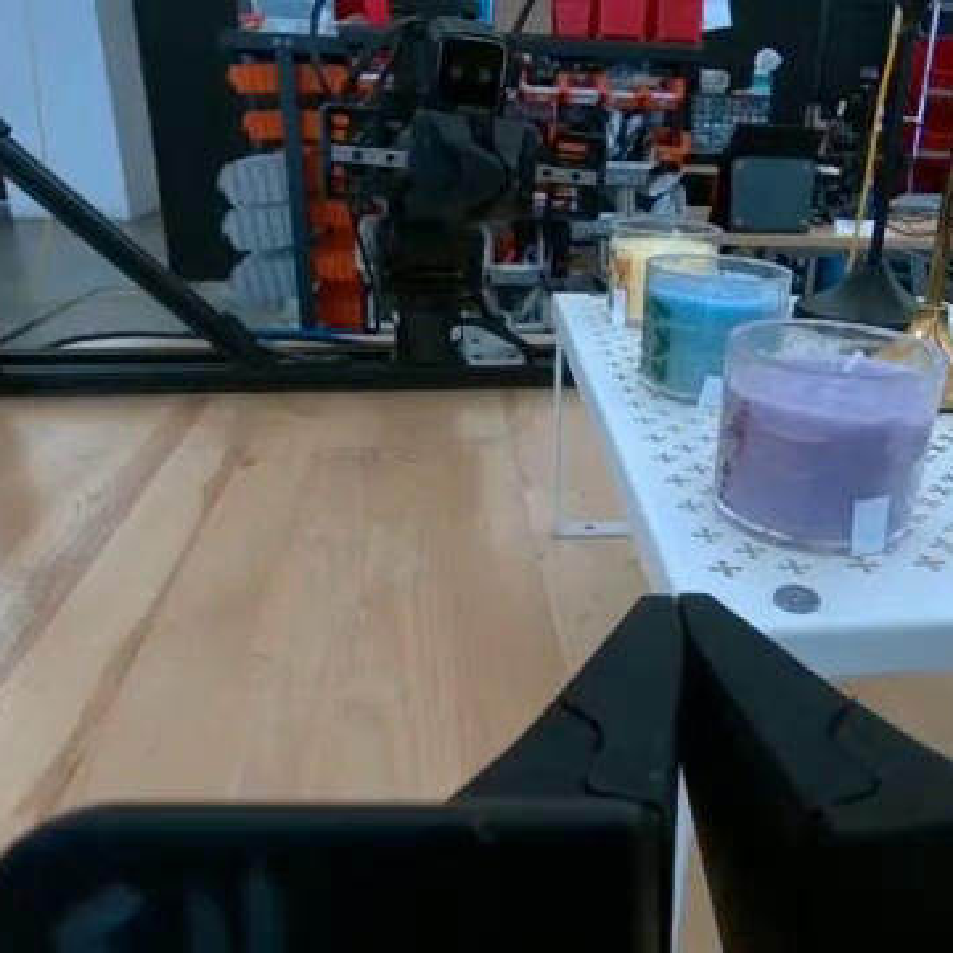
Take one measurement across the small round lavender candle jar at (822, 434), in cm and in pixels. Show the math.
True size: about 4.6 cm
Edge pixels: (722, 416), (926, 453)
Apparent size = sqrt((926 - 722)^2 + (453 - 416)^2) = 207 px
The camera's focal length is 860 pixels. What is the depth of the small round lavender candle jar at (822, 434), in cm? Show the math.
Distance = focal length * true size / apparent size = 860 * 4.6 / 207 = 19.1 cm
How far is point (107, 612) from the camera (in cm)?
41.1
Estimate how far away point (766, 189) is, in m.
2.36
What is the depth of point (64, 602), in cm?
41.7
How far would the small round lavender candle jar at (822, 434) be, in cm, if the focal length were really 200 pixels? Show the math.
Distance = focal length * true size / apparent size = 200 * 4.6 / 207 = 4.4 cm
